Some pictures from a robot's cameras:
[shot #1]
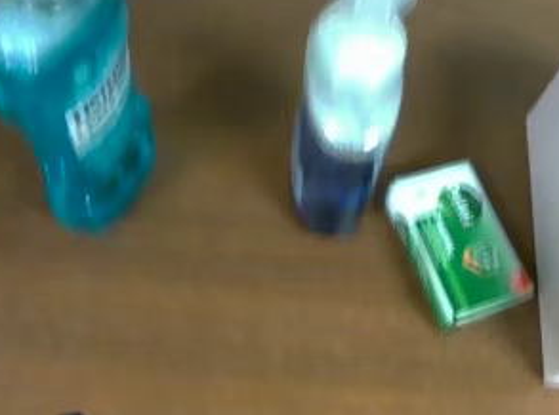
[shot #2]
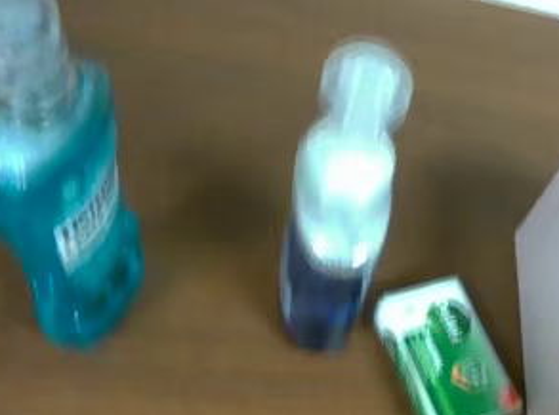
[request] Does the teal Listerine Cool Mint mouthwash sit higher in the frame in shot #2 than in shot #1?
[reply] no
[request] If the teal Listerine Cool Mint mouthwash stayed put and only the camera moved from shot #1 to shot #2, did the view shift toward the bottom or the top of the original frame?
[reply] the top
